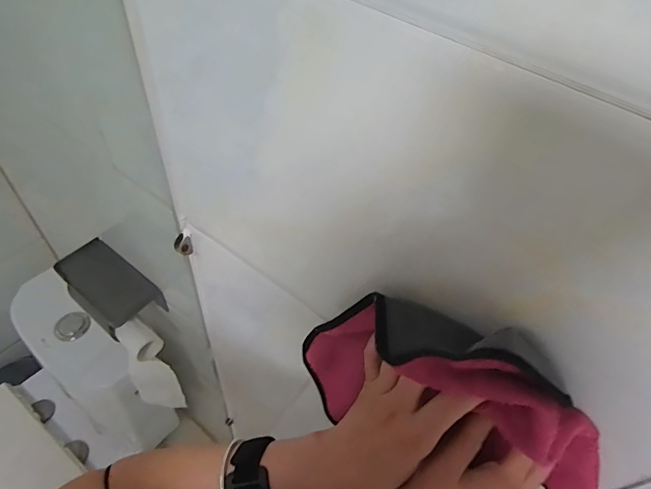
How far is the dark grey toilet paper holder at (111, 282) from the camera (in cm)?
75.5
